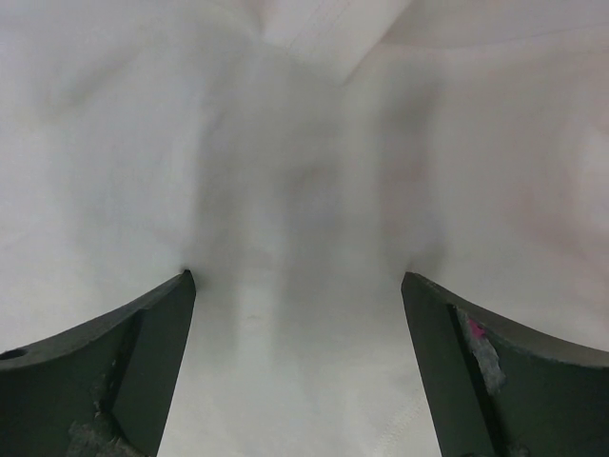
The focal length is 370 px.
(1) Quick one: how much further out is the spot at pixel (146, 331) than the spot at pixel (108, 391)?
Solution: The gap is 0.8 inches.
(2) Quick one: how much further out is the spot at pixel (183, 272) than the spot at pixel (160, 382)?
Solution: The gap is 1.3 inches.
(3) How far into the scene is the spot at pixel (445, 97), counting from the camera?
Solution: I'd estimate 5.7 inches.
(4) Is the camera more than 10 inches away from the spot at pixel (233, 326)? (Y/N)
Solution: N.
(5) At what distance from the camera does the spot at pixel (263, 296) appear?
Solution: Looks like 6.2 inches.
(6) Q: distance between the spot at pixel (146, 331) and the spot at pixel (160, 382)?
Solution: 0.8 inches
(7) Not the pixel distance, the real one: how far is the spot at pixel (183, 272) from the spot at pixel (445, 97)?
Solution: ~4.9 inches
